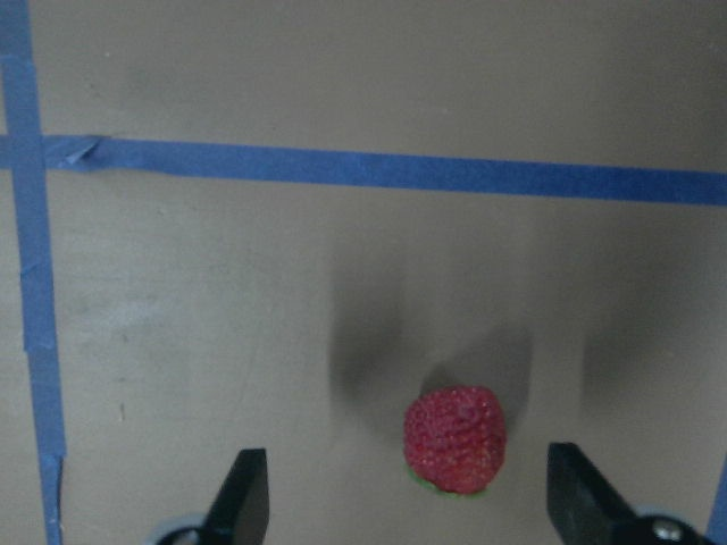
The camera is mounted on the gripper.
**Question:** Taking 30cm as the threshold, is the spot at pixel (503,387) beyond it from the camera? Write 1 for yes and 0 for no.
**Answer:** 0

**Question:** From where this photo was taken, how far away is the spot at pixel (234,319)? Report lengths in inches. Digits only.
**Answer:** 6.8

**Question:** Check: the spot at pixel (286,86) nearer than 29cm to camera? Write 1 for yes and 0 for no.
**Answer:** 1

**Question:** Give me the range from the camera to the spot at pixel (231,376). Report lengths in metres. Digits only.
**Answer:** 0.177

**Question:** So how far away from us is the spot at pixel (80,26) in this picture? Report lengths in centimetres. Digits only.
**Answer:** 14.9

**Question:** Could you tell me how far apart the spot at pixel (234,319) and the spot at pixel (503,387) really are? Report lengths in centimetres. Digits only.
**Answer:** 9.3

